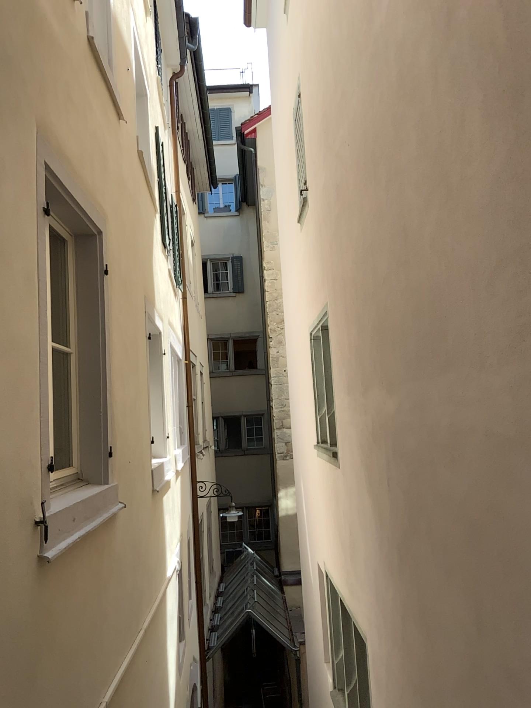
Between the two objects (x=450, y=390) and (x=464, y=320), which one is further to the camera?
(x=450, y=390)

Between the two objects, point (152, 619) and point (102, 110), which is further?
point (152, 619)

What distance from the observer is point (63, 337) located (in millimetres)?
3537

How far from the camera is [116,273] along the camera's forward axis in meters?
3.95

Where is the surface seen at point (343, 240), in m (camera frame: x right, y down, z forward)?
(0.56, -0.82, 4.34)

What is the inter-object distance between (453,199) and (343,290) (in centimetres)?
237

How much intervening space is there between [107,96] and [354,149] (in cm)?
169

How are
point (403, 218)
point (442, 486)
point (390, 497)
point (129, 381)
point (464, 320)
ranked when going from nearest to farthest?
1. point (464, 320)
2. point (442, 486)
3. point (403, 218)
4. point (390, 497)
5. point (129, 381)

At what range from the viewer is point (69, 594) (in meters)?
2.59

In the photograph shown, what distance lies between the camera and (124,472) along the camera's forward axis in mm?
4000

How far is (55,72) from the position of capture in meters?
2.75

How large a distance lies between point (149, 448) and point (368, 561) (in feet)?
6.51

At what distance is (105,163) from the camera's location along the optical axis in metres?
3.75

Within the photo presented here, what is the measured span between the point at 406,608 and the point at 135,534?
6.29 feet

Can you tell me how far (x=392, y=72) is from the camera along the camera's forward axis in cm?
278

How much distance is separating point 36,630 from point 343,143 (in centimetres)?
349

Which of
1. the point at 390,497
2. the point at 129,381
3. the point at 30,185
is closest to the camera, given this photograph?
the point at 30,185

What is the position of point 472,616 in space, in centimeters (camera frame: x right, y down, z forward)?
(76, 97, 216)

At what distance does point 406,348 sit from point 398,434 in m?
0.52

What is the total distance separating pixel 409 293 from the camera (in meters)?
2.78

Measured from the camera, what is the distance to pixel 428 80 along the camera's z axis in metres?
2.31

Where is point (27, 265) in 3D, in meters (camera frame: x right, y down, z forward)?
(-0.92, -0.33, 2.27)

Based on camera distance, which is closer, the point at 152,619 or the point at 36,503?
the point at 36,503
